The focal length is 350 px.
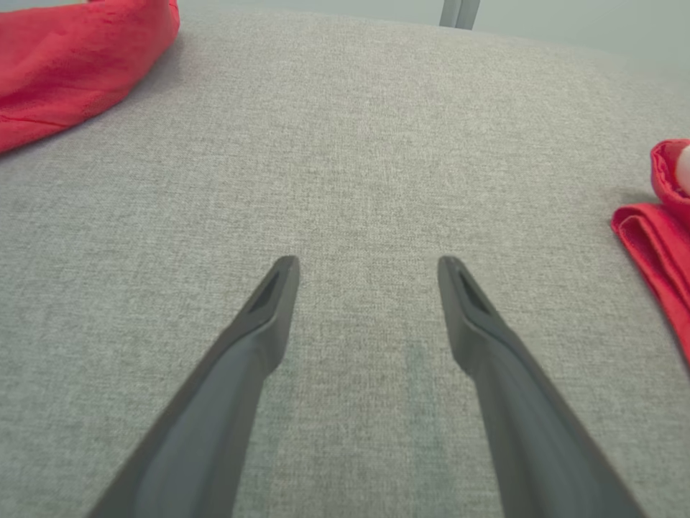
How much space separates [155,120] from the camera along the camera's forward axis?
0.197 meters

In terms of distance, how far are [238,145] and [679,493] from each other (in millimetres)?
235

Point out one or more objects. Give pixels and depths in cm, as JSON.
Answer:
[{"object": "folded red jersey", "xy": [689, 287], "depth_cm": 14.0}]

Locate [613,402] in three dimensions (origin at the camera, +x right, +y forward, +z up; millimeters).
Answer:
(100, 126, -54)

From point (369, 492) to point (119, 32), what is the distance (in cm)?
23.8

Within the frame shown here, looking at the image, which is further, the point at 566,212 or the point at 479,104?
the point at 479,104

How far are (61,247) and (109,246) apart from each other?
0.020 meters

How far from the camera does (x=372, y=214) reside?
165 mm

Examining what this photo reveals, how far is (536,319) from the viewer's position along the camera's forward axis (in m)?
0.140

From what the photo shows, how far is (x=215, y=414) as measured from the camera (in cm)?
6.4

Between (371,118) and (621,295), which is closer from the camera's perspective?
(621,295)

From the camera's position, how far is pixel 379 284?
0.145 m

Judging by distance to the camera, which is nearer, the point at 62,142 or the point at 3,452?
the point at 3,452

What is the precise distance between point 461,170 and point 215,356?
0.159 metres

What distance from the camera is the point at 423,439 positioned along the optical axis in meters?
0.118

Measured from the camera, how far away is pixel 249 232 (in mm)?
155

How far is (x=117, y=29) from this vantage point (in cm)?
17.6

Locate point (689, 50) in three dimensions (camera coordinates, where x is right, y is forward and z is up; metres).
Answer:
(0.704, 0.642, 0.427)
